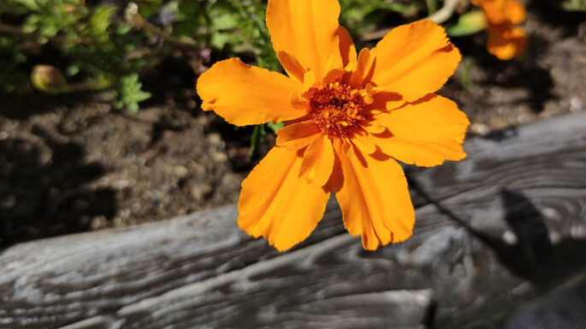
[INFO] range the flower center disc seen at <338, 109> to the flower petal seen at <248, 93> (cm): 2
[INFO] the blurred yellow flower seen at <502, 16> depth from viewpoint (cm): 20
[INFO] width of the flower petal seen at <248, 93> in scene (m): 0.01
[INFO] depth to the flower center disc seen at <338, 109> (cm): 13
